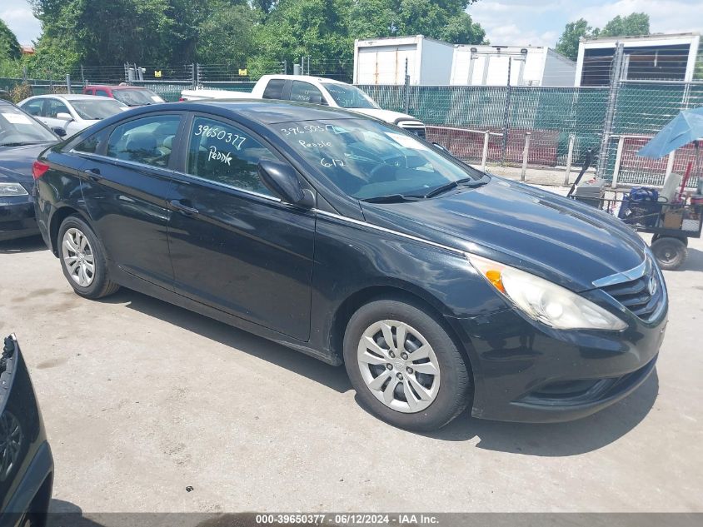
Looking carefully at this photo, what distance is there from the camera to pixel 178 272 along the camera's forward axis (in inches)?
163

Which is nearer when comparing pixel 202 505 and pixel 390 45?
pixel 202 505

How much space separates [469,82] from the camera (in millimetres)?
24691

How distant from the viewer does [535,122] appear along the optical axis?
1442 centimetres

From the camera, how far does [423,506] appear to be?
268 cm

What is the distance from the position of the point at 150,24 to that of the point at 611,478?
36.3m

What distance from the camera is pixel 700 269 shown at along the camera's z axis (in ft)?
20.9

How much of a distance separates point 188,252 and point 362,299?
137 cm

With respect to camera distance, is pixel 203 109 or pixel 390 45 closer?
pixel 203 109

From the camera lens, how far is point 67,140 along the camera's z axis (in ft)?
16.7

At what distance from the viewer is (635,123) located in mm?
11848

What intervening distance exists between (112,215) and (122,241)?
0.70ft

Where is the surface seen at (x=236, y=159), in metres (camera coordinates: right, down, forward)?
(-0.74, -0.67, 3.86)

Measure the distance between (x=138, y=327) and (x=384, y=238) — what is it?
7.57 feet

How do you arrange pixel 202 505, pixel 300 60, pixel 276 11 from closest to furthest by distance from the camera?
pixel 202 505 < pixel 300 60 < pixel 276 11

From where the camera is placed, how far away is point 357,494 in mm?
2756

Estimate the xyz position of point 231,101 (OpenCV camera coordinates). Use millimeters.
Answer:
(-895, -1207, 4445)

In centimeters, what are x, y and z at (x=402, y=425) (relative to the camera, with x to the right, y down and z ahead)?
(28, 87, 323)

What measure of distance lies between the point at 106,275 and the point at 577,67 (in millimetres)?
19138

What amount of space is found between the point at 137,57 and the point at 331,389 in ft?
115

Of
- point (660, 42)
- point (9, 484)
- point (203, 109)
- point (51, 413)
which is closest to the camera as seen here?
point (9, 484)

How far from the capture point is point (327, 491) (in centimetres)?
277

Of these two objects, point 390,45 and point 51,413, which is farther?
point 390,45
